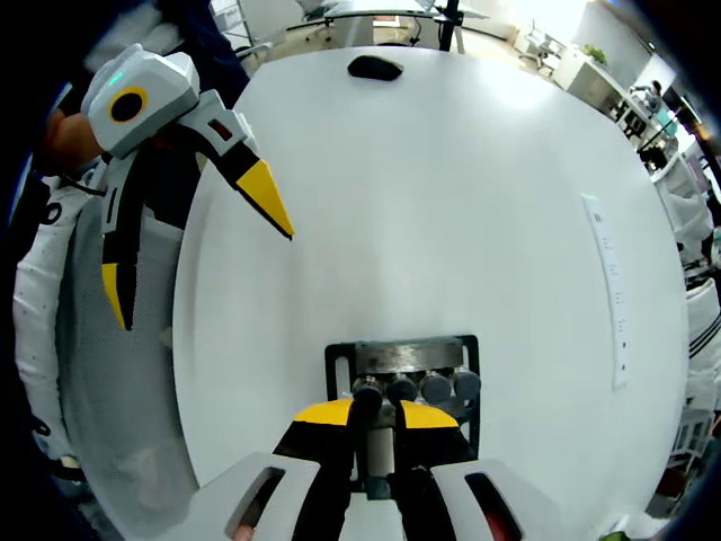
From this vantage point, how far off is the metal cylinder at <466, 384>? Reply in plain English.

The distance from the camera to the metal cylinder at <466, 384> is 13.7 cm.

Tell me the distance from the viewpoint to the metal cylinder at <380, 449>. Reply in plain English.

The metal cylinder at <380, 449> has a depth from the camera of 16.2 cm.

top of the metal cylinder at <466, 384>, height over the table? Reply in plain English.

Measured up from the table, the highest point of the metal cylinder at <466, 384> is at 6.7 cm.

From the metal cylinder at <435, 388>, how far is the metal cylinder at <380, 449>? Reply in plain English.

Measured in 3D, the distance from the metal cylinder at <435, 388> to the metal cylinder at <380, 449> is 7.9 cm.

